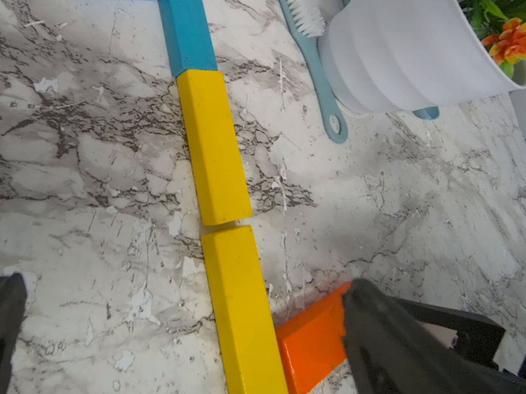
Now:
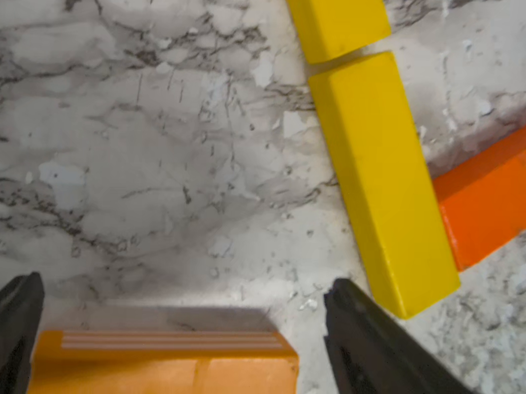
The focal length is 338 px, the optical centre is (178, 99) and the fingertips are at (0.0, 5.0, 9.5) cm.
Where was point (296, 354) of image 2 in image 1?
out of view
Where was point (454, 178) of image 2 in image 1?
[290, 326]
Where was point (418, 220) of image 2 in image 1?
[265, 353]
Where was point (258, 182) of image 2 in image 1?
[160, 309]
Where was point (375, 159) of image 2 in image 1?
[239, 300]
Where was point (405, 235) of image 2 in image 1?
[256, 363]
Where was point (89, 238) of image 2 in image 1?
[26, 338]
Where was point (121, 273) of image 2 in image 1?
[43, 376]
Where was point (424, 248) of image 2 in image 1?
[269, 376]
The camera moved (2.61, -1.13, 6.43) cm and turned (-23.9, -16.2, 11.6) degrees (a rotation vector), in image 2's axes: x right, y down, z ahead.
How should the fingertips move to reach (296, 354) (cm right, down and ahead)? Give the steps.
Match in image 1: out of view, so can't triangulate
Depth by eye ≈ 11.3 cm
Right of the camera ≈ 4.0 cm
Down from the camera ≈ 8.0 cm
From the fingertips = (right, down, depth) − fingertips = (4.0, 8.0, 11.3) − (0.0, 5.0, 9.5) = (4.0, 3.0, 1.8) cm
Between the fingers? no
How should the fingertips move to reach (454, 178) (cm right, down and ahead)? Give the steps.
Match in image 1: (290, 326)
Lens distortion: small
Corrected for the turn = (290, 326) rotated by (23.9, 16.2, -11.6) degrees = (412, 143)
Shift in x = 412 − 454 = -42 px
Pixels from centre = 412 − 178 = 234 px
Depth = (focal length × move right − pixels from centre × move ahead) / shift = (338 × 2.61 − 234 × 6.43) / (-42) = (882.18 − 1504.62) / (-42) = -622.44 / (-42) = 14.8 cm
Right of the camera ≈ 12.1 cm
Down from the camera ≈ 3.2 cm
From the fingertips = (right, down, depth) − fingertips = (12.1, 3.2, 14.8) − (0.0, 5.0, 9.5) = (12.1, -1.8, 5.3) cm
Between the fingers? no
